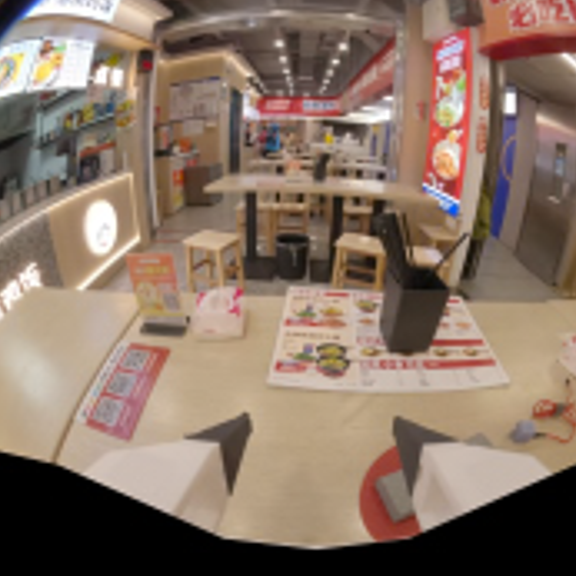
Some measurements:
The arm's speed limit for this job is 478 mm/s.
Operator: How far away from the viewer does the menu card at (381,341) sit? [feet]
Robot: ~1.6 feet.
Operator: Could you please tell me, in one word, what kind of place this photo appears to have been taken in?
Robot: Restaurant
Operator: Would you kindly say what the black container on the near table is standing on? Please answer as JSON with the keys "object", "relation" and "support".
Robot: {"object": "black container", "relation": "on", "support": "printed paper menu"}
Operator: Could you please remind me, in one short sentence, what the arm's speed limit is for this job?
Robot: The arm's speed limit for this job is 478 mm/s.
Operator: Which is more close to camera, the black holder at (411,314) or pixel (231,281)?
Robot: The black holder at (411,314).
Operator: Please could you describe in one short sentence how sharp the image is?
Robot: The image is rather blurry and low in resolution, so small text is hard to read.
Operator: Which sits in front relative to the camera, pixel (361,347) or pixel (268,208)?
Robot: Pixel (361,347).
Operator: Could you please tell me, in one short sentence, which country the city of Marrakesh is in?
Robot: Marrakesh is in Morocco.
